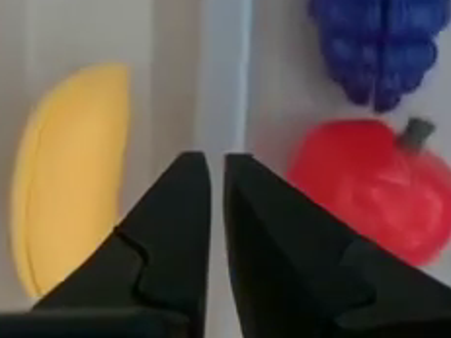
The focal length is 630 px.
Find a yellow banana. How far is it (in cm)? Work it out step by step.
Pixel: (69, 161)
Endpoints: (15, 173), (120, 186)
Apparent span = sqrt((120 - 15)^2 + (186 - 173)^2) = 106 px
Real span ≈ 3.4 cm
Distance = focal length * real span / apparent span = 630 * 3.4 / 106 = 20.2 cm
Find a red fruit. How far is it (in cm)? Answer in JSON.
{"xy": [364, 169], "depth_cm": 20.7}
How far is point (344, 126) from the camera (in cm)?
22.3
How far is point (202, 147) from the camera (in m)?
0.240
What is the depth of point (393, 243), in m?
0.201
